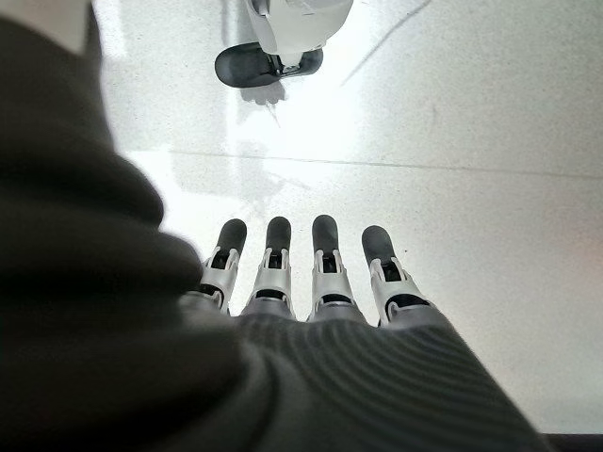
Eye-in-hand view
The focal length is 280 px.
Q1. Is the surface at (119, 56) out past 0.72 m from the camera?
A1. No

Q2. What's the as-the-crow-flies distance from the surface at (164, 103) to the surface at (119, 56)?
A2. Roughly 10.2 cm

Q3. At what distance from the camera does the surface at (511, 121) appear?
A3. Roughly 51.4 cm

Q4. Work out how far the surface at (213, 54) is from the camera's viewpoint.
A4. Roughly 49.2 cm

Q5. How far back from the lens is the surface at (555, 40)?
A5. Roughly 45.7 cm

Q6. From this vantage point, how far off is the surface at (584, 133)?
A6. Roughly 50.8 cm

